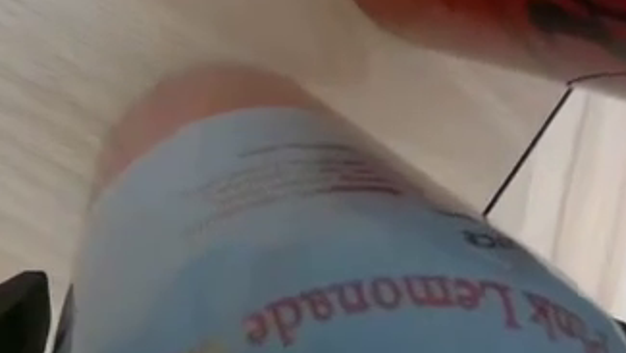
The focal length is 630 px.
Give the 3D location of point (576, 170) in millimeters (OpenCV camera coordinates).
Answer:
(103, -2, 269)

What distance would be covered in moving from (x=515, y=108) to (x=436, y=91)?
0.107 ft

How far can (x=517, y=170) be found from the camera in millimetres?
259

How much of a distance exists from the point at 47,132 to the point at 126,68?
0.092ft

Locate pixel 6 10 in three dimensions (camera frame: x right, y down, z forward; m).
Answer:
(-0.078, -0.042, 0.148)

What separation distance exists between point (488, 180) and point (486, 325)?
15.2cm

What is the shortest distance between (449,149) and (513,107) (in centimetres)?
2.6

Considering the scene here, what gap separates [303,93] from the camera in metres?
0.18

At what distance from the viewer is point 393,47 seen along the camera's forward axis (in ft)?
0.60

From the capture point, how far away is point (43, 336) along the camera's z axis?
0.10 meters

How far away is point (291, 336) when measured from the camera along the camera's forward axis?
0.210 ft

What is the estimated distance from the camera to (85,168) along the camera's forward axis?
0.17 meters

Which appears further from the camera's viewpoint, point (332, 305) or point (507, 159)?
point (507, 159)

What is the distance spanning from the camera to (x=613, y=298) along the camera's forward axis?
0.972 ft

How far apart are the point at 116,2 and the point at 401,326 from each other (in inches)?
4.86

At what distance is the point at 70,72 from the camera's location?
0.16m

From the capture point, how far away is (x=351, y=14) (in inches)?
6.86

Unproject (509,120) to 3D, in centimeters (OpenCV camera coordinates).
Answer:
(6.0, -1.7, 21.0)

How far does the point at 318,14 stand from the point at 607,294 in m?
0.20
